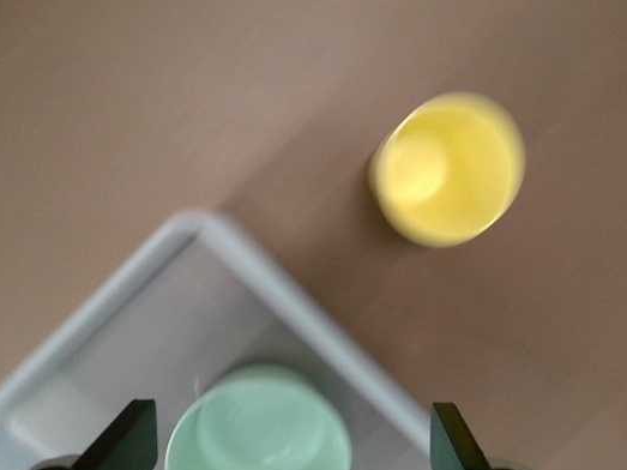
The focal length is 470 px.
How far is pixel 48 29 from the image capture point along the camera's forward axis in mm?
298

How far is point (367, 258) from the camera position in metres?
0.339

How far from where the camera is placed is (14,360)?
337 millimetres

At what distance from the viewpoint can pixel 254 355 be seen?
1.140 ft

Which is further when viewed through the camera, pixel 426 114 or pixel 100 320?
pixel 100 320

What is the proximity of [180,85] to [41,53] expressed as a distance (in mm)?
89

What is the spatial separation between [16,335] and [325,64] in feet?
0.948

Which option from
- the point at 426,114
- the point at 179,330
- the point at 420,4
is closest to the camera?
the point at 426,114

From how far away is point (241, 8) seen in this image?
30.3 centimetres

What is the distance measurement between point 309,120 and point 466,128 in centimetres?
10.4

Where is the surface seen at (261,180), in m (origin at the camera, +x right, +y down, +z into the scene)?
(-0.036, -0.038, 0.323)

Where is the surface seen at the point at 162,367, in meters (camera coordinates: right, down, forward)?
(-0.111, 0.098, 0.345)

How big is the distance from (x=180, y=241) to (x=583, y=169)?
0.975 ft

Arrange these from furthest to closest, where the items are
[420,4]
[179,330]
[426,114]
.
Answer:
1. [179,330]
2. [420,4]
3. [426,114]

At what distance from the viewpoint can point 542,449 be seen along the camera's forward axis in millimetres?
375

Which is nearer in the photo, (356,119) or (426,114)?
(426,114)

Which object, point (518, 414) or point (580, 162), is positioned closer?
point (580, 162)

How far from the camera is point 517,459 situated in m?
0.376

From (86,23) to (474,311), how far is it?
13.17 inches

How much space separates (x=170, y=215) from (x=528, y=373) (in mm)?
298

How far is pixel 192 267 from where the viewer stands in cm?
33.2

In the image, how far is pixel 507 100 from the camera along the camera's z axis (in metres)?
0.323

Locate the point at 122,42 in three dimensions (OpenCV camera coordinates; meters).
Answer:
(-0.124, -0.125, 0.302)
